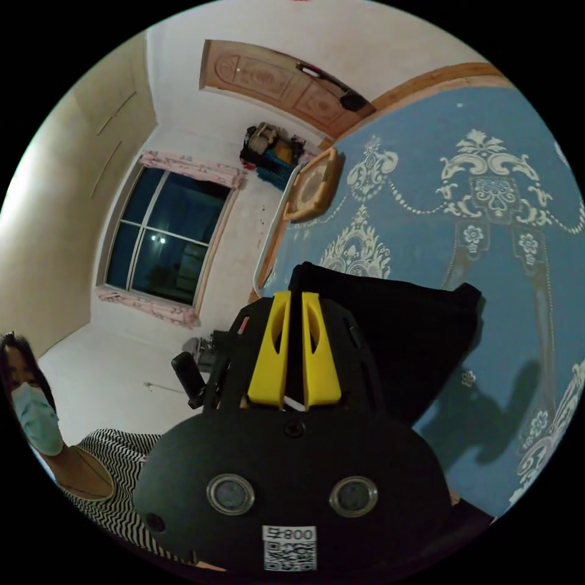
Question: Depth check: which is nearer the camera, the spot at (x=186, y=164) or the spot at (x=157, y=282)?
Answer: The spot at (x=186, y=164).

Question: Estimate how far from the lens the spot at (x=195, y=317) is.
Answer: 4.48 m.

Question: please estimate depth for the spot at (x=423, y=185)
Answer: 0.47 m.

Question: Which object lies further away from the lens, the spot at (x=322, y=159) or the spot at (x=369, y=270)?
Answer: The spot at (x=322, y=159).

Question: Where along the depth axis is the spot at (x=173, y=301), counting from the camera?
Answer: 4.39 m.

